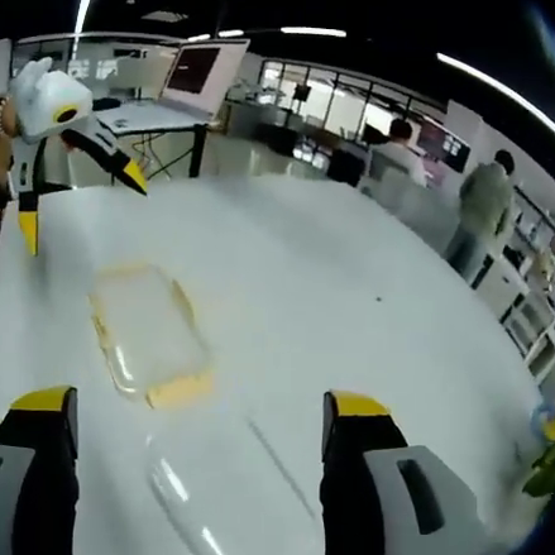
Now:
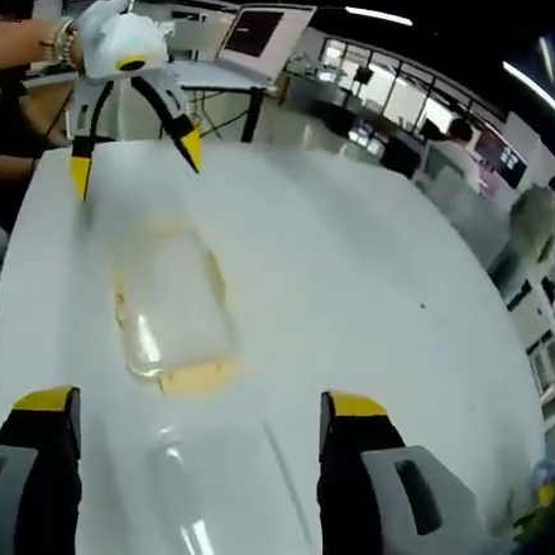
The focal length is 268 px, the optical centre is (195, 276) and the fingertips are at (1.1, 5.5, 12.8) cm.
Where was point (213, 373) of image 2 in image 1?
[194, 384]
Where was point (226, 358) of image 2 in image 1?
[204, 370]
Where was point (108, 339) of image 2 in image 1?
[94, 365]
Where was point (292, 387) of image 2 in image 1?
[271, 389]
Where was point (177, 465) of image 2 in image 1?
[174, 469]
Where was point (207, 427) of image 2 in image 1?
[196, 431]
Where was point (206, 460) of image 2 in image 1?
[201, 462]
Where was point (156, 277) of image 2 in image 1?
[128, 310]
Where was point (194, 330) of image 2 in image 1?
[170, 350]
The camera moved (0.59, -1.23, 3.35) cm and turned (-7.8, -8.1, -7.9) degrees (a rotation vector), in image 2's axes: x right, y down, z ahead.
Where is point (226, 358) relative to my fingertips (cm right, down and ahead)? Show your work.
In image 1: (204, 370)
Lens distortion: too large to triangulate
Depth by eye ≈ 23.8 cm
Right of the camera ≈ 2.9 cm
Down from the camera ≈ 7.6 cm
From the fingertips = (right, down, depth) - fingertips = (2.9, 7.6, 23.8) - (1.1, 5.5, 12.8) = (1.8, 2.1, 11.0) cm
Between the fingers? no
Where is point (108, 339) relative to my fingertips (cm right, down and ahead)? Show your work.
In image 1: (94, 365)
Lens distortion: too large to triangulate
Depth by eye ≈ 23.3 cm
Right of the camera ≈ -8.0 cm
Down from the camera ≈ 5.8 cm
From the fingertips = (right, down, depth) - fingertips = (-8.0, 5.8, 23.3) - (1.1, 5.5, 12.8) = (-9.1, 0.3, 10.5) cm
Between the fingers? no
